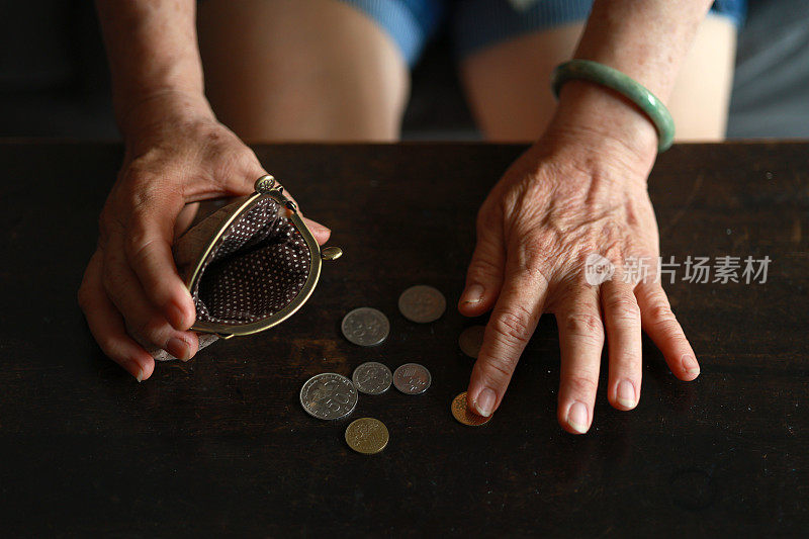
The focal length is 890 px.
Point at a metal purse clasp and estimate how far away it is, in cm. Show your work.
Position in the image: (315, 267)
Opposite edges: (228, 338), (292, 200)
Span in pixels = √((292 - 228)² + (338 - 200)²) = 152 px
Actual span ≈ 7.0 cm
Distance = focal length · actual span / span in pixels = 890 · 7.0 / 152 = 41.0 cm
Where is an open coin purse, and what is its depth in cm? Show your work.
Position in the image: (249, 264)
Opposite edges: (164, 359), (295, 207)
Span in pixels = √((295 - 164)² + (359 - 207)²) = 201 px
Actual span ≈ 9.3 cm
Distance = focal length · actual span / span in pixels = 890 · 9.3 / 201 = 41.2 cm
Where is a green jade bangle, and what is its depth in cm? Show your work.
Position in the image: (622, 89)
Opposite edges: (565, 62), (673, 124)
Span in pixels = √((673 - 565)² + (124 - 62)²) = 125 px
Actual span ≈ 6.9 cm
Distance = focal length · actual span / span in pixels = 890 · 6.9 / 125 = 49.1 cm
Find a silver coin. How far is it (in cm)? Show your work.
Position in the image: (329, 396)
Opposite edges: (300, 395), (356, 396)
Span in pixels = √((356 - 300)² + (396 - 395)²) = 56 px
Actual span ≈ 2.6 cm
Distance = focal length · actual span / span in pixels = 890 · 2.6 / 56 = 41.3 cm
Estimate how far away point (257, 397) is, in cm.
41.5
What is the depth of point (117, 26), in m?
0.520
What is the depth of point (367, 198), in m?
0.502
